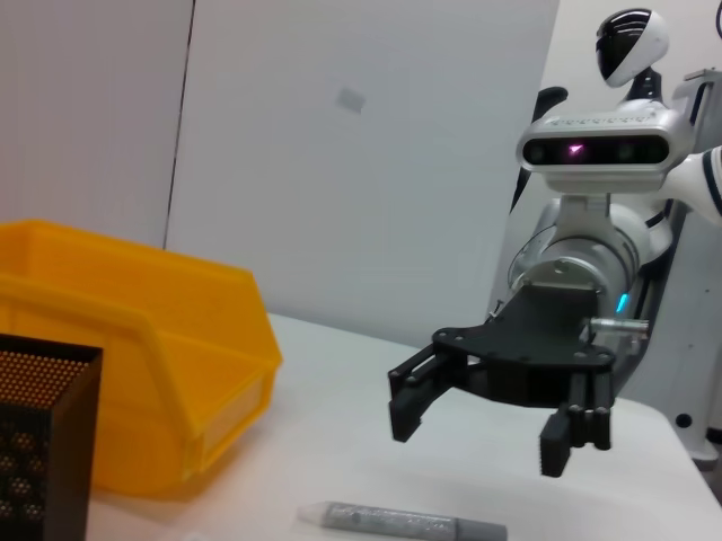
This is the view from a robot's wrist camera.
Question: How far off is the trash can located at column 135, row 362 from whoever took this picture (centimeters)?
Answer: 38.0 cm

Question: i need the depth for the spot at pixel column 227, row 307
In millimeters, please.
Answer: 500 mm

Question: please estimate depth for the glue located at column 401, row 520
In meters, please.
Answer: 0.422 m

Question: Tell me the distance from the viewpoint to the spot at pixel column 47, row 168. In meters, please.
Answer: 0.599 m

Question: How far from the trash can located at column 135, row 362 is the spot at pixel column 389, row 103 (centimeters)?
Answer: 49.1 cm

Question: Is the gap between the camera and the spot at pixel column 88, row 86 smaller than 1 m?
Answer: yes

